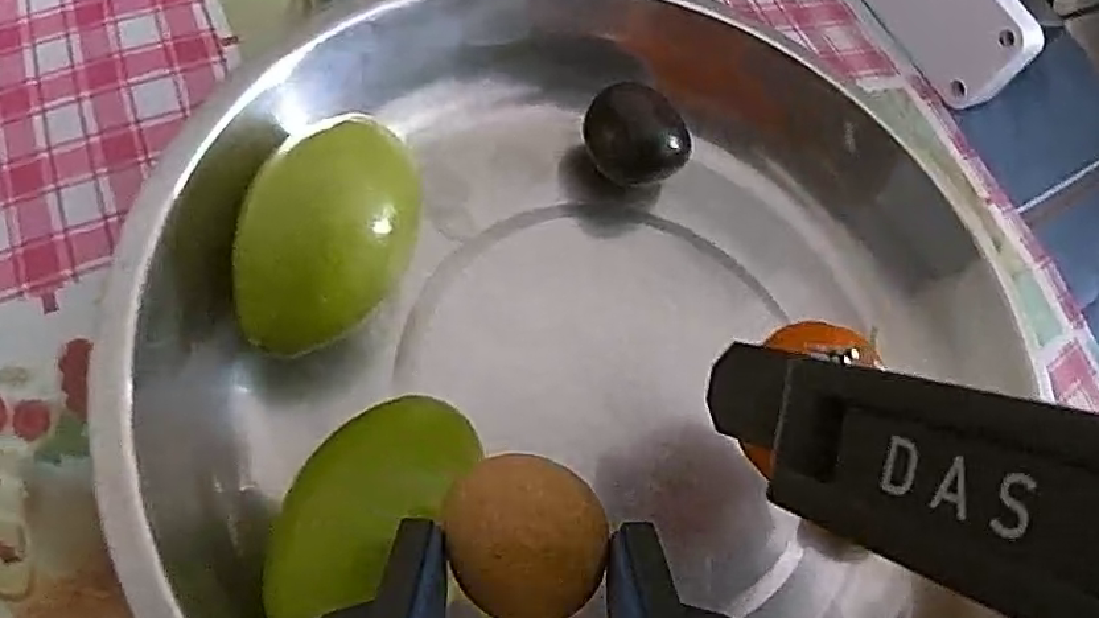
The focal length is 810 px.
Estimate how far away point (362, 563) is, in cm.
13.4
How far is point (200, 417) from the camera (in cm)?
15.8
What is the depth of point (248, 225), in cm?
16.1
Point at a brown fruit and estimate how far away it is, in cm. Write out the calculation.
Location: (526, 536)
Edges: (463, 477), (587, 601)
Span in the image = √((587 − 463)² + (601 − 477)²) = 175 px
Actual span ≈ 2.7 cm
Depth = focal length × actual span ÷ span in the image = 810 × 2.7 ÷ 175 = 12.5 cm
